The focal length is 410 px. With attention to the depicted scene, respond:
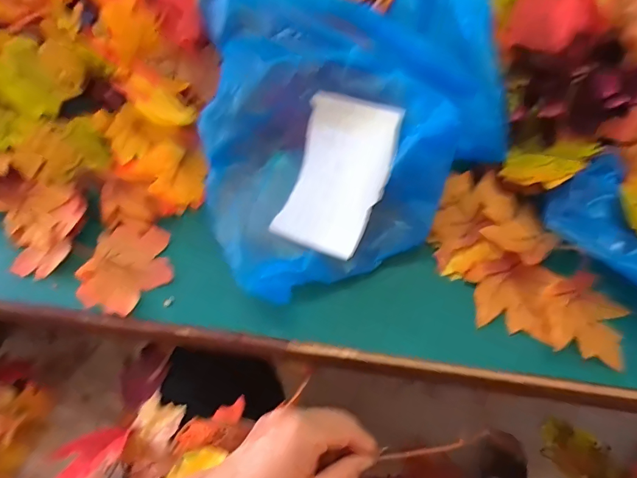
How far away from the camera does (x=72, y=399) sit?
1.103 m

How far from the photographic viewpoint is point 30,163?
443 millimetres

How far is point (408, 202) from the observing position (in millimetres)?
385

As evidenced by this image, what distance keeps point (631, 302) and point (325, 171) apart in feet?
0.969

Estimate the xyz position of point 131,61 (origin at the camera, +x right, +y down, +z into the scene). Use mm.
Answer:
(-228, -215, 505)

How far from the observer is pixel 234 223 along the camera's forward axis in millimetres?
411

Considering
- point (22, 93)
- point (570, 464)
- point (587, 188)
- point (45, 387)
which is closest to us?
point (587, 188)

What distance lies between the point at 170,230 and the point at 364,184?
21.0 cm

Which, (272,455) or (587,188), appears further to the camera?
(587,188)

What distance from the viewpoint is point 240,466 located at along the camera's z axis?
0.283 m

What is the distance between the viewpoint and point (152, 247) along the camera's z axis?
0.428 meters

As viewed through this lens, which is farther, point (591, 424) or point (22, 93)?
point (591, 424)

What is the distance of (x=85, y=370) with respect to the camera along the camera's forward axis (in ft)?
3.701

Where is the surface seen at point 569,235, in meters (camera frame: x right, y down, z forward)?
(0.224, -0.003, 0.371)

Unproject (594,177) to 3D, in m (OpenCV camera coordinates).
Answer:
(0.245, -0.055, 0.369)

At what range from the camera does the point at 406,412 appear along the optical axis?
1.013 meters

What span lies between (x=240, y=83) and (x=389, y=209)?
18.4 centimetres

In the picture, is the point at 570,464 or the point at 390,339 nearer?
the point at 390,339

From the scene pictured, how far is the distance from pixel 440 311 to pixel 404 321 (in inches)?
1.43

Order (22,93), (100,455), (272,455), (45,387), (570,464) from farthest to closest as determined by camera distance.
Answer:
(45,387) > (570,464) > (22,93) > (100,455) > (272,455)

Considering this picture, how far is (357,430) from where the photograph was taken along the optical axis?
0.312 m

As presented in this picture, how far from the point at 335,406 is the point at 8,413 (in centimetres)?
78.9

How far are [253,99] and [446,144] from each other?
0.602ft
